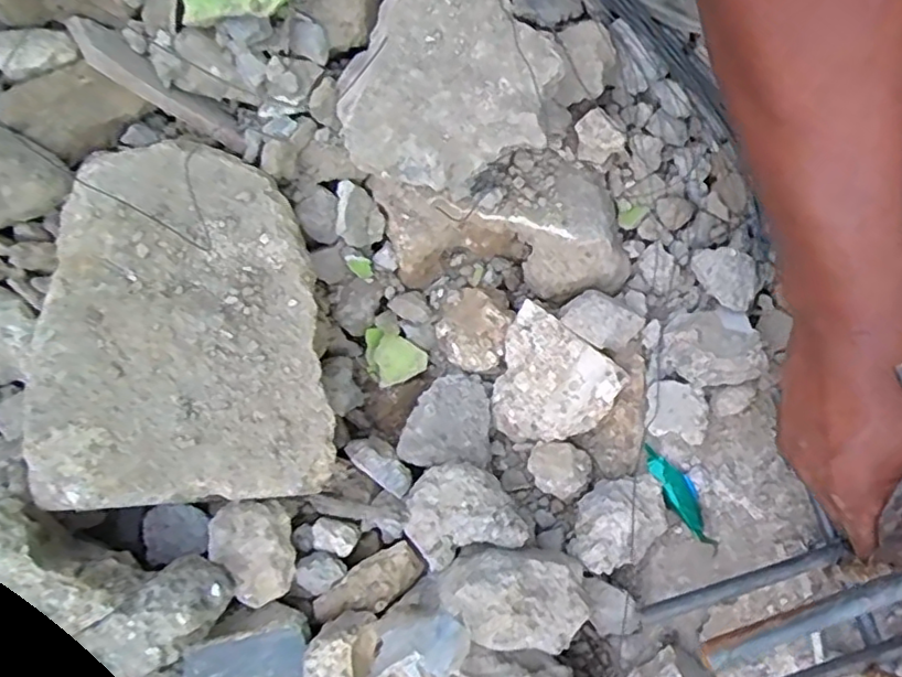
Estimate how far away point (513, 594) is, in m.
0.33
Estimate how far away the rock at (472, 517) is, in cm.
37.9
